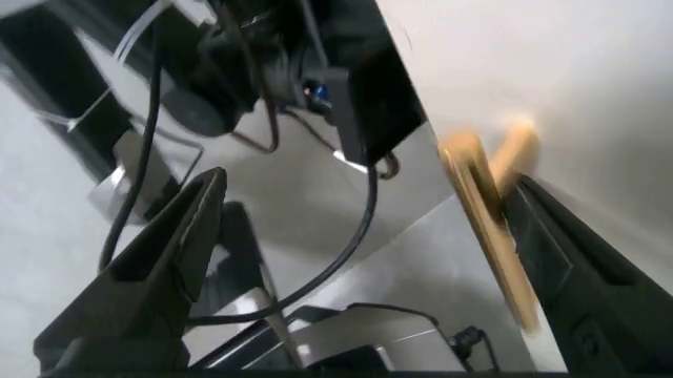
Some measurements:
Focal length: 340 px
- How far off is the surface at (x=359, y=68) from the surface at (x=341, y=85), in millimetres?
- 14 mm
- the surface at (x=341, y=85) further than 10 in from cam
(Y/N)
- N
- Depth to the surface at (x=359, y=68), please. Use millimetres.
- 201 mm
